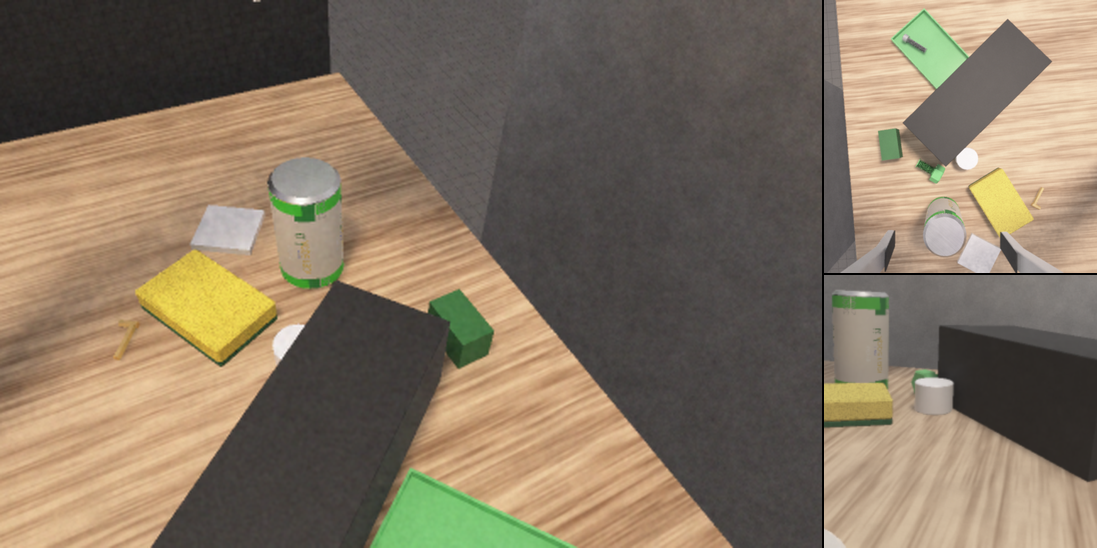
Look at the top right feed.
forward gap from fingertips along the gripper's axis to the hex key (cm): 31
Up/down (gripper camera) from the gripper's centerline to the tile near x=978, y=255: down
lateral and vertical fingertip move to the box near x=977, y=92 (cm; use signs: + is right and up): (+6, +15)
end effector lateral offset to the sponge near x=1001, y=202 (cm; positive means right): +12
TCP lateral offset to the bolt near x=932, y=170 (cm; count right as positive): -1
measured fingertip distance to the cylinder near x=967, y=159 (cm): 29
